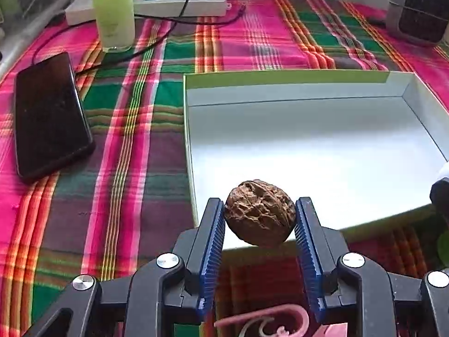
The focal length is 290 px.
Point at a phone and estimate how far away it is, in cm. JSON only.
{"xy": [48, 115], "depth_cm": 20.6}
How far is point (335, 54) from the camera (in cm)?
34.4
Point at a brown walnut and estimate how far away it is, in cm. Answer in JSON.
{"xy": [260, 218], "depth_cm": 10.6}
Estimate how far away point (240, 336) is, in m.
0.119
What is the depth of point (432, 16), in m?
0.378
